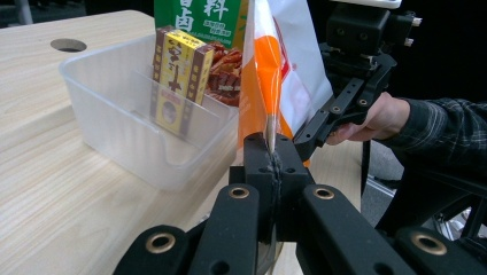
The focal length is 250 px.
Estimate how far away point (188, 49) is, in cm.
25.1
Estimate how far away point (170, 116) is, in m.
0.309
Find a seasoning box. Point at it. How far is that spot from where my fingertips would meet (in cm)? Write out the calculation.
Where the fingertips would meet: pixel (264, 154), depth ≈ 11.4 cm
Seasoning box: pixel (183, 54), depth ≈ 25.8 cm
Ahead = object depth − fingertip depth = 25.8 − 11.4 = 14.4 cm
Right of the fingertips ≈ -7.2 cm
Down from the fingertips ≈ -9.4 cm
Distance = √(ahead² + right² + down²) = √(14.4² + (-7.2)² + (-9.4)²) = 18.6 cm
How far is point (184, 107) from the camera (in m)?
0.290
